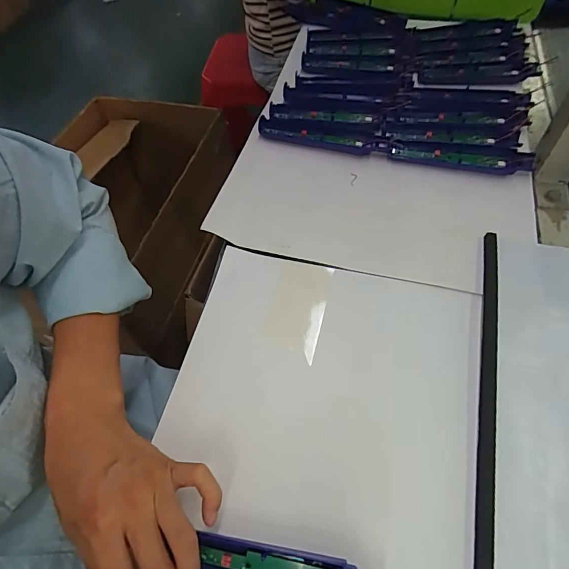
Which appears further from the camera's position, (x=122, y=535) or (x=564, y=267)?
(x=564, y=267)

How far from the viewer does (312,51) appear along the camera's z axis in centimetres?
64.8

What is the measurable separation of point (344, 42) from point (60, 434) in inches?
26.94

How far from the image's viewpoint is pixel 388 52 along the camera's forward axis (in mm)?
648

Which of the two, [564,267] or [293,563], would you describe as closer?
[293,563]

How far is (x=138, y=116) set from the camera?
1.050 m

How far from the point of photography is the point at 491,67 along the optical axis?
0.625 m

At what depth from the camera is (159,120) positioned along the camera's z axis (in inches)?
40.98

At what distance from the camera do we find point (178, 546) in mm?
247

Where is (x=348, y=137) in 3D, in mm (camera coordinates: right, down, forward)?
(85, -195, 522)

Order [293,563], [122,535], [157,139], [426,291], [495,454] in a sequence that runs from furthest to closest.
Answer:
[157,139] → [426,291] → [495,454] → [293,563] → [122,535]

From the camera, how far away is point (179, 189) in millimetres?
888

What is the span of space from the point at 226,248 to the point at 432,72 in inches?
17.86

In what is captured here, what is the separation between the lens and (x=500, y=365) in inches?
13.94

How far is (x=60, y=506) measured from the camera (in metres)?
0.248

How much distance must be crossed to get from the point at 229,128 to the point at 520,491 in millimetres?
949

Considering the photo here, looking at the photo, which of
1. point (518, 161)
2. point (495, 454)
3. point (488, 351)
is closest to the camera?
point (495, 454)

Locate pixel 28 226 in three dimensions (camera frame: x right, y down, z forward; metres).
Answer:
(-0.193, -0.044, 0.293)

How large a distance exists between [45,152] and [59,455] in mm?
249

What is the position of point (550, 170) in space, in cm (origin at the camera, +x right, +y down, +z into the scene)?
(32.2, -13.8, 47.7)

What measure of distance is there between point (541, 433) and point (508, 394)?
37 mm

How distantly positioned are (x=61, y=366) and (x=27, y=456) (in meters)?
0.068

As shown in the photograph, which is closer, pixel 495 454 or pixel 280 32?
pixel 495 454
